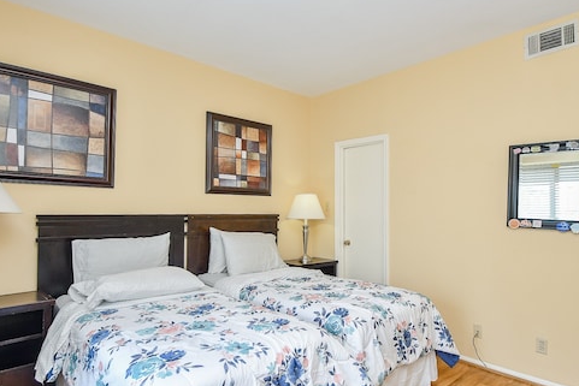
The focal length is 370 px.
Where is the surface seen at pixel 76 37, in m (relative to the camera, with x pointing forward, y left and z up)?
(2.96, 1.58, 1.16)

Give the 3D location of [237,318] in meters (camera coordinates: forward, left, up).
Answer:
(2.03, 0.27, -0.68)

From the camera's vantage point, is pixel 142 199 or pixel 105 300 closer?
pixel 105 300

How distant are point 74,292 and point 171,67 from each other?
79.2 inches

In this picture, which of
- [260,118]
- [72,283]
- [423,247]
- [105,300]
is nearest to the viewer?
[105,300]

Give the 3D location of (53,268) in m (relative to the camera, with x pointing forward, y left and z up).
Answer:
(2.76, 1.65, -0.54)

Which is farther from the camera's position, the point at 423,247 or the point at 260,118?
the point at 260,118

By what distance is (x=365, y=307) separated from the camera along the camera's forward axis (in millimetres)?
2199

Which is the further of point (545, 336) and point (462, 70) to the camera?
point (462, 70)

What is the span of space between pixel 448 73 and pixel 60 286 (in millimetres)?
3508

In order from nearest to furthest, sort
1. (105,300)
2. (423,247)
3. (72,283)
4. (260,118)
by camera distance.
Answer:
(105,300), (72,283), (423,247), (260,118)

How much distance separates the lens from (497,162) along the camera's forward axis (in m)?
2.84

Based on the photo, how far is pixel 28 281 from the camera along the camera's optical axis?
2695 millimetres

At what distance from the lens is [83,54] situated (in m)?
2.99

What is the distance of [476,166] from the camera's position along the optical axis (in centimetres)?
297

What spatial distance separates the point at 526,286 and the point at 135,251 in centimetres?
297

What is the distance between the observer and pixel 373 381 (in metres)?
1.93

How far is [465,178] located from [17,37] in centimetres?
348

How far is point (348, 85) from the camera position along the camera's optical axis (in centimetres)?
409

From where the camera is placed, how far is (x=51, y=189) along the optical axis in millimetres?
2816

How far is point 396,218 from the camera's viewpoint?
3.55 meters

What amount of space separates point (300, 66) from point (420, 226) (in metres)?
1.91

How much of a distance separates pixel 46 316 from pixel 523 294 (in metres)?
3.26
